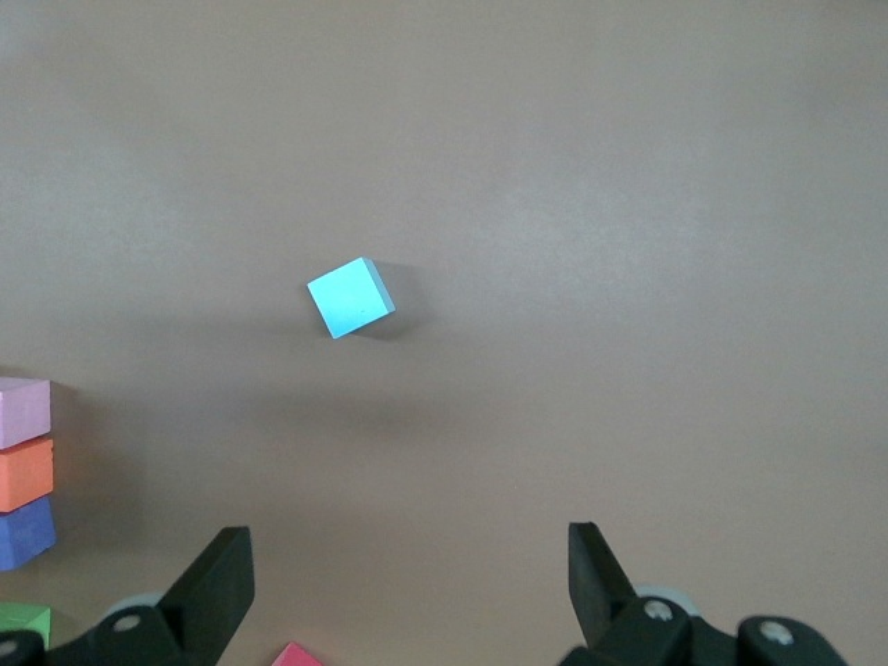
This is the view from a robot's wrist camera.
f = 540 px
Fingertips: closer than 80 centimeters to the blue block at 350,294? yes
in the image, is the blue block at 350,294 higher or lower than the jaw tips higher
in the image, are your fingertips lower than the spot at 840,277 yes
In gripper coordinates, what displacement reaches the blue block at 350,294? left 7.7 centimeters / up 5.7 centimeters / forward 35.2 centimeters
